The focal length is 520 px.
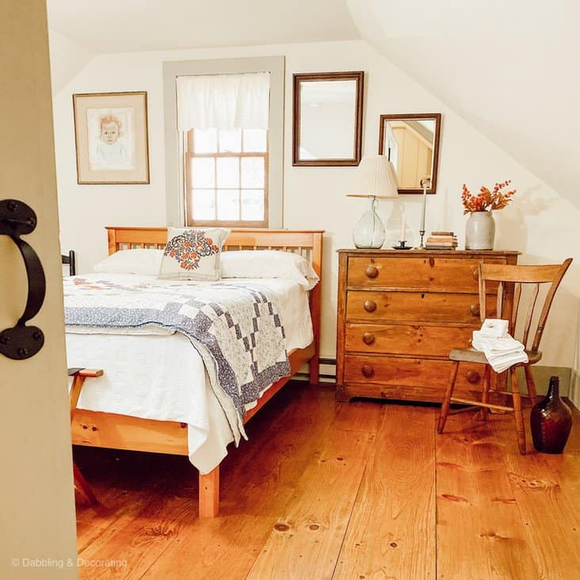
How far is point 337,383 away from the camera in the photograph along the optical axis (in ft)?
10.5

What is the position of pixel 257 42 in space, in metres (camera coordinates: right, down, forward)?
(-0.21, -1.65, 3.45)

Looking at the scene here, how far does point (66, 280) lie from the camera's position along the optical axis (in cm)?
294

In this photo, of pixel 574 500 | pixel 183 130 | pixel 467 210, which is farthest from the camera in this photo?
pixel 183 130

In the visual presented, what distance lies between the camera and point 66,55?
3580 mm

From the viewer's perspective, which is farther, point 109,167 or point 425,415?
point 109,167

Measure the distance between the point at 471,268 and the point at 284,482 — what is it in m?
1.63

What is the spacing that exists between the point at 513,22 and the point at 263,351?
1.56 m

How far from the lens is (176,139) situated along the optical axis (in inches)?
145

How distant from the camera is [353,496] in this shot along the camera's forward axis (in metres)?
2.03

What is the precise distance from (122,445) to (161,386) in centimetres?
31

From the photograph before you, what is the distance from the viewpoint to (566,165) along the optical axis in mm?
2574

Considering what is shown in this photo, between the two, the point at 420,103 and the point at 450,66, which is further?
the point at 420,103

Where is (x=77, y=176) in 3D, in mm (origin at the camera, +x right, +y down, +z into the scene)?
(-1594, -852, 3871)

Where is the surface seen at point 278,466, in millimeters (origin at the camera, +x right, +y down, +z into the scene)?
(-51, 781, 2289)

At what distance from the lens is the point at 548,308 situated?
2.60 metres

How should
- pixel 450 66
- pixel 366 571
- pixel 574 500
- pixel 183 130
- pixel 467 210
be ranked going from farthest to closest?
1. pixel 183 130
2. pixel 467 210
3. pixel 450 66
4. pixel 574 500
5. pixel 366 571

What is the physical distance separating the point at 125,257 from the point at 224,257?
674 millimetres

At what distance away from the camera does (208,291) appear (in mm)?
2283

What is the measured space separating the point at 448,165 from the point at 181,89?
6.27 feet

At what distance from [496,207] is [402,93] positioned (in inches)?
38.8

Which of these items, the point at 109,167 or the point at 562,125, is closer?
the point at 562,125

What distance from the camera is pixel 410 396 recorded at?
3.11 meters
